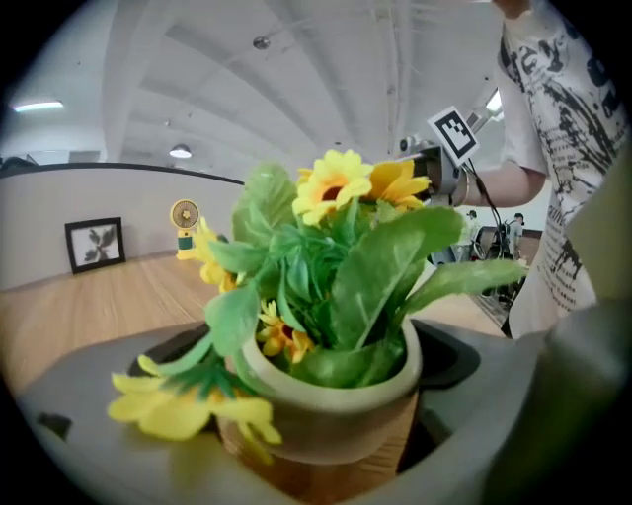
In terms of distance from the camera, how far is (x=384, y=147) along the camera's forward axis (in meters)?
4.093

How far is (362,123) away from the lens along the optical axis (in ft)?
10.604

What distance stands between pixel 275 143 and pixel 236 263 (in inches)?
234.66

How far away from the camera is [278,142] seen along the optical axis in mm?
4442

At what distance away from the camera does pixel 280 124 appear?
351.7cm

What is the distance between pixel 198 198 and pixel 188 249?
19.7cm

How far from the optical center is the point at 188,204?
299mm

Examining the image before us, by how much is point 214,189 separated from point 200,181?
0.060 meters

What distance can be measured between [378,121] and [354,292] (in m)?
4.747

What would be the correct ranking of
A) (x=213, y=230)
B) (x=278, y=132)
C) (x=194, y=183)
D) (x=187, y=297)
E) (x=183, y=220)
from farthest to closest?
(x=278, y=132)
(x=213, y=230)
(x=194, y=183)
(x=183, y=220)
(x=187, y=297)

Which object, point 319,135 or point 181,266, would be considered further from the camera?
point 319,135

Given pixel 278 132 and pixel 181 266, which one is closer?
pixel 181 266

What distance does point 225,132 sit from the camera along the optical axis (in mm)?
3394

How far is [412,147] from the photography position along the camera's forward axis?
16.0 cm

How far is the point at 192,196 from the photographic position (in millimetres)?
382

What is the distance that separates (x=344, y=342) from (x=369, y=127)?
500.1 cm

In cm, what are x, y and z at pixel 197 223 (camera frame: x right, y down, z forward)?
(-32.0, -7.2, 33.0)

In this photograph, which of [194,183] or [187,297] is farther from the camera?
[194,183]

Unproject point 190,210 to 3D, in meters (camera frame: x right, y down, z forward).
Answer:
(-0.326, -0.103, 0.307)

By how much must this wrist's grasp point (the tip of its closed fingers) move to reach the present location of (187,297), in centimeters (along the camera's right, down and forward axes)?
(-20.0, 1.6, 6.3)

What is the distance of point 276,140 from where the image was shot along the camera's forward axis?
4.301m

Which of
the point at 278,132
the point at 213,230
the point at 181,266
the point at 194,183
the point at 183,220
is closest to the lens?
the point at 181,266

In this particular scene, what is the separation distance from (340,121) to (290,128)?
149.8 cm

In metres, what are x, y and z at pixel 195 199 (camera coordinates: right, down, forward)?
(-0.401, -0.167, 0.394)

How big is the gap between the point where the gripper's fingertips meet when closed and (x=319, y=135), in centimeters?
548.0
